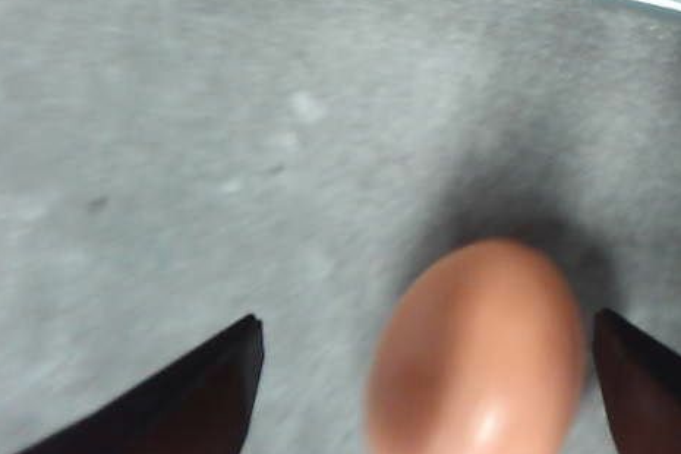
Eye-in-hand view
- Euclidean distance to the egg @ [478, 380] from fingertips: 1.2 cm.
